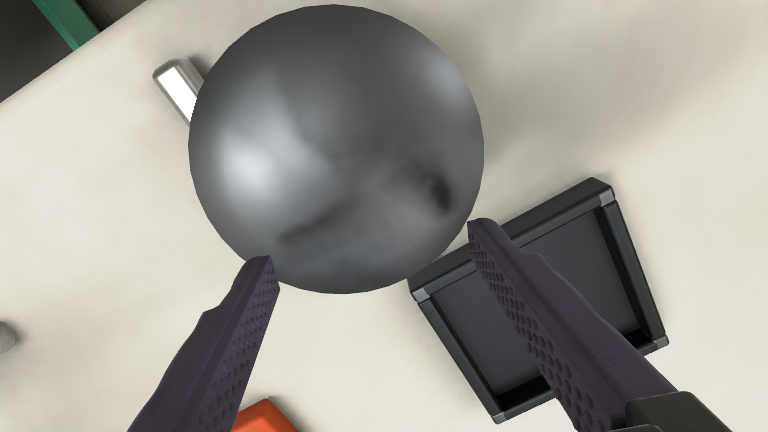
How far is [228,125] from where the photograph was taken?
0.535 feet

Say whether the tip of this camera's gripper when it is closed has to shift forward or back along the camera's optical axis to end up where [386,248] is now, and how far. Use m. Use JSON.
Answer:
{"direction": "forward", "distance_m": 0.020}

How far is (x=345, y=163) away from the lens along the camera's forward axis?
172mm

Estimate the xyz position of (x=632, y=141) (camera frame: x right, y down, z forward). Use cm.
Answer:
(18.0, -5.4, 29.1)

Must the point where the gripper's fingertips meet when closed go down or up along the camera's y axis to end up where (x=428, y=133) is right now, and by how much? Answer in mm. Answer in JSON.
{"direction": "up", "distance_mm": 51}

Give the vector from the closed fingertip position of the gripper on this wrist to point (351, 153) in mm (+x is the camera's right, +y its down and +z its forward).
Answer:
(-9, -43, 3)

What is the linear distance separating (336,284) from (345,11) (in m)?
0.120

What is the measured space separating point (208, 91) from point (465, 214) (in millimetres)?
123

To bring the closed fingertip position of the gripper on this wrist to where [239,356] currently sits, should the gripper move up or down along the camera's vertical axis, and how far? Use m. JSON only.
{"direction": "down", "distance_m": 0.024}

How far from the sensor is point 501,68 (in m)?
0.266

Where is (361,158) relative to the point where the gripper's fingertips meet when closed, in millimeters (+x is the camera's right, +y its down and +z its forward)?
(-5, -41, 4)

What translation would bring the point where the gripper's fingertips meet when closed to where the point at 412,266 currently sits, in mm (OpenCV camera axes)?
(19, 8, 29)

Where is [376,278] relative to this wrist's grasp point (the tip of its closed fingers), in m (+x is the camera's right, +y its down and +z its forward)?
(0.001, 0.014, 0.029)

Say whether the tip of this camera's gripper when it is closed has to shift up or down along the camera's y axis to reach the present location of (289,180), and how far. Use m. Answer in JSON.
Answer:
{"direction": "up", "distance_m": 0.032}

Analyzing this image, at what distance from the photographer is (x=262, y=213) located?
177 millimetres

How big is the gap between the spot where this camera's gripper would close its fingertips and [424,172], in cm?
4.3

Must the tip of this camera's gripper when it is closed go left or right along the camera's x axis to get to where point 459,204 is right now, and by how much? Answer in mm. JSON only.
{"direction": "right", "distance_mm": 40}

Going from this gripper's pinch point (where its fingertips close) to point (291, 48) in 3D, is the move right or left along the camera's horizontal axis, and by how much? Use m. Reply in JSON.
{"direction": "left", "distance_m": 0.031}

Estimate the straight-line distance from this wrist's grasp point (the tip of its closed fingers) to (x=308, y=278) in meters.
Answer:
0.043

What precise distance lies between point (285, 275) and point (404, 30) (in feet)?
0.398
